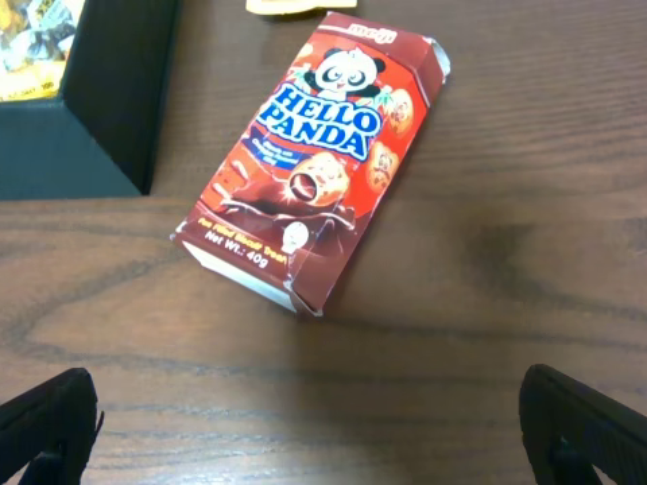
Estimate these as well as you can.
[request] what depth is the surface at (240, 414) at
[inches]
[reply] 7.5 inches.
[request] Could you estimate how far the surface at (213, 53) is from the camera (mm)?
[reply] 269 millimetres.
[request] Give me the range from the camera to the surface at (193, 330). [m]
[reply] 0.205 metres.
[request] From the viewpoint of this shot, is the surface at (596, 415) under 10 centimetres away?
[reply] Yes.
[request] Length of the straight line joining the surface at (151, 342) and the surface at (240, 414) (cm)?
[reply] 5.4 centimetres.
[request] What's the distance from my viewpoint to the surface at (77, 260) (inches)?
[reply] 8.6 inches.
